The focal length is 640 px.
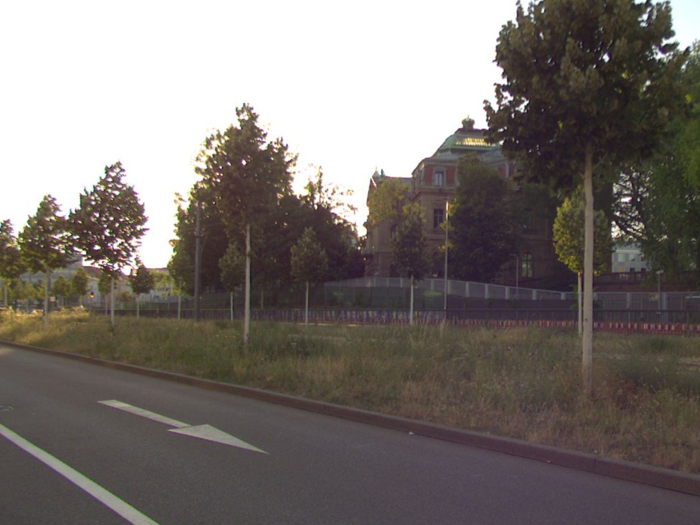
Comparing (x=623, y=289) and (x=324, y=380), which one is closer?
(x=324, y=380)

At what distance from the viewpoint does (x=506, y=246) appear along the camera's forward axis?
232 feet

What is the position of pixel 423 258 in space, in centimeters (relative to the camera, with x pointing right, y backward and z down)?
(384, -3273, -21)

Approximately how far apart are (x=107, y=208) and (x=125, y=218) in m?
0.64

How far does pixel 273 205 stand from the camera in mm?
16884

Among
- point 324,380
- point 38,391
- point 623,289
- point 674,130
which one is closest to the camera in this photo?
point 674,130

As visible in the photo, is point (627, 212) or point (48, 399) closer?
point (48, 399)

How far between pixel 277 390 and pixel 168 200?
76.3 metres

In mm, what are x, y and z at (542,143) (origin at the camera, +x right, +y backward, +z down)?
(2634, -8567, -1579)

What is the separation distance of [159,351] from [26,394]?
631cm

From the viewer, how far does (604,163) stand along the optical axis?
832 cm

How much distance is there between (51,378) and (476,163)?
58.1 metres

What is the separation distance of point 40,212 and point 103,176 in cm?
966

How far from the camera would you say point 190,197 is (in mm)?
79706

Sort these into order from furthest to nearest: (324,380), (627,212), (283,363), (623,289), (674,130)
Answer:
(627,212) → (623,289) → (283,363) → (324,380) → (674,130)

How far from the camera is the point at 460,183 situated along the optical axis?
64.9m

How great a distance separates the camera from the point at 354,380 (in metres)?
10.4

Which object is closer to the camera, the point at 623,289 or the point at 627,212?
the point at 623,289

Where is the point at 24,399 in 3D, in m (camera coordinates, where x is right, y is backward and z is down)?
(-5.01, -10.64, 2.08)

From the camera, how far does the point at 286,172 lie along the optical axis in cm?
1617

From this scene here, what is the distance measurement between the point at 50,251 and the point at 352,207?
4137 cm

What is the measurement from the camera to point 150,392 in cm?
1102

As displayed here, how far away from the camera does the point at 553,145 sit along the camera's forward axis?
314 inches
